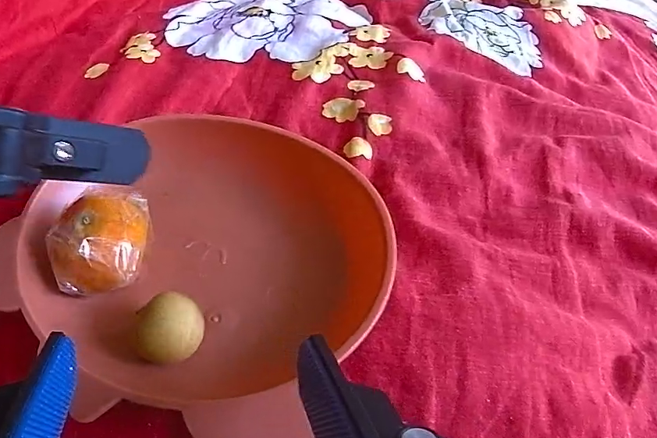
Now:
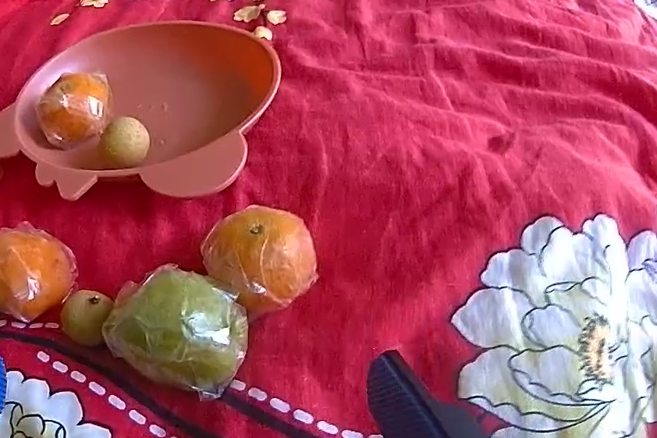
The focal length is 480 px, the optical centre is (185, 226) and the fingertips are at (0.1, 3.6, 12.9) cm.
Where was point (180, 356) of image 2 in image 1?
out of view
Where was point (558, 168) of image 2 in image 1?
out of view
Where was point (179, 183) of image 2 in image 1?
out of view
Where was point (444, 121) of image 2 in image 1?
[576, 340]
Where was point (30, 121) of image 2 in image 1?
[39, 252]
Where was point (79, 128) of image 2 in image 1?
[103, 284]
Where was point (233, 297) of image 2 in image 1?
out of view
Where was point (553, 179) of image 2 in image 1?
out of view
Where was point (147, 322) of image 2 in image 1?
out of view
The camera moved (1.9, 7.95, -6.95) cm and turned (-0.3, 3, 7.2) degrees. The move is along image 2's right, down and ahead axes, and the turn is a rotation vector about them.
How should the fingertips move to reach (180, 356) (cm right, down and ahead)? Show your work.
Match in image 1: out of view, so can't triangulate
Depth by eye ≈ 15.1 cm
Right of the camera = (x − centre x) × depth / focal length = (180 − 185) × 15.1 / 480 = -0.2 cm
Down from the camera = (y − centre y) × depth / focal length = (356 − 226) × 15.1 / 480 = 4.1 cm
From the fingertips = (right, down, depth) − fingertips = (-0.2, 4.1, 15.1) − (0.1, 3.6, 12.9) = (-0.3, 0.5, 2.2) cm
Is that point where the fingertips would close? no
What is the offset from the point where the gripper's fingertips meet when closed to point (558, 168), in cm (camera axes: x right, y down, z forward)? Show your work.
Match in image 1: out of view, so can't triangulate
Depth by eye ≈ 17.3 cm
Right of the camera ≈ 17.4 cm
Down from the camera ≈ -2.7 cm
From the fingertips = (right, down, depth) − fingertips = (17.4, -2.7, 17.3) − (0.1, 3.6, 12.9) = (17.3, -6.3, 4.4) cm
Is that point where the fingertips would close? no
